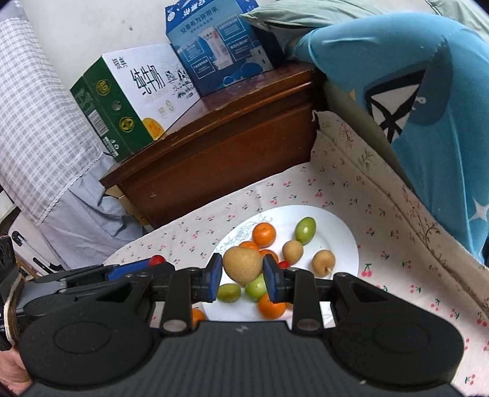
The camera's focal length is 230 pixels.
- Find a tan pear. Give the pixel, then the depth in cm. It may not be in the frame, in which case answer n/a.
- [242, 265], 14.0 centimeters
